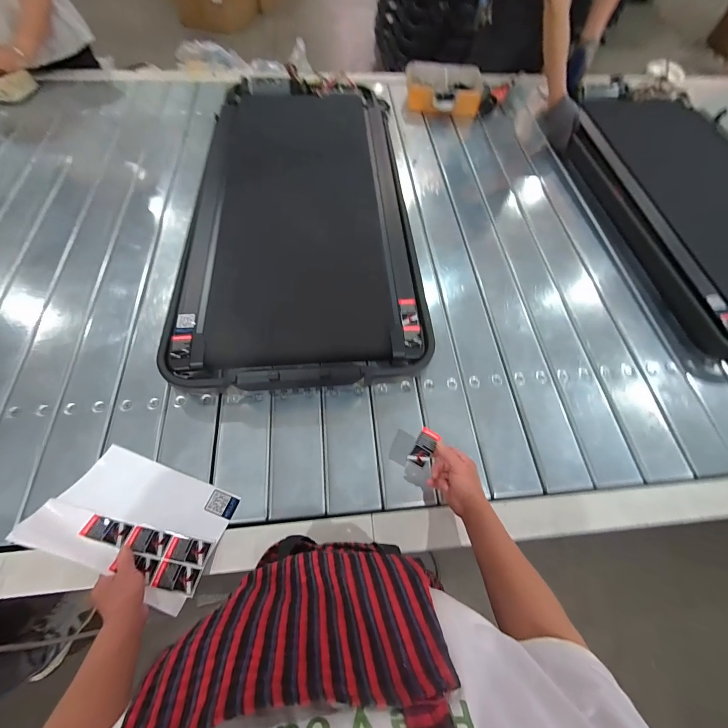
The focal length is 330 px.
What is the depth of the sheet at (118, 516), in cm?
53.2
